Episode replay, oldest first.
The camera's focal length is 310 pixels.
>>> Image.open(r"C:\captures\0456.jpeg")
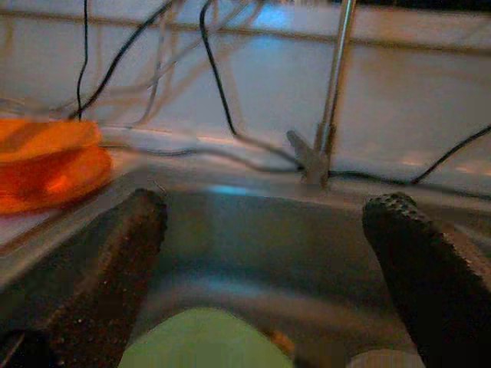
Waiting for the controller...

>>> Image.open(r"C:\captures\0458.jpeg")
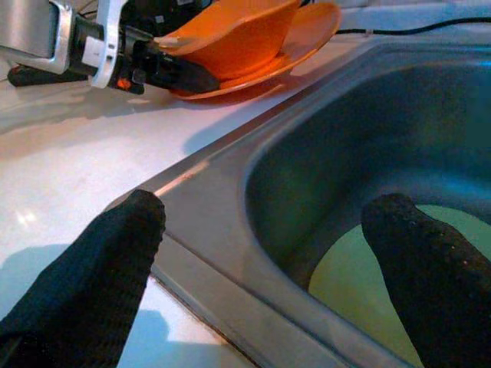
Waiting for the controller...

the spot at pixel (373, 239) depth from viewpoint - 9.4 cm
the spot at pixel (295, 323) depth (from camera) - 11.8 cm
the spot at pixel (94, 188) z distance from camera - 22.3 cm
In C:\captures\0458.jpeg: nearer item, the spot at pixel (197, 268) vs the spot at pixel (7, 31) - the spot at pixel (197, 268)
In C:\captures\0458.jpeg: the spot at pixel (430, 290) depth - 7.1 cm
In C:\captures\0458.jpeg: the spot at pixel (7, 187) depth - 24.6 cm
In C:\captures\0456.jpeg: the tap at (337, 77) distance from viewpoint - 39.1 cm
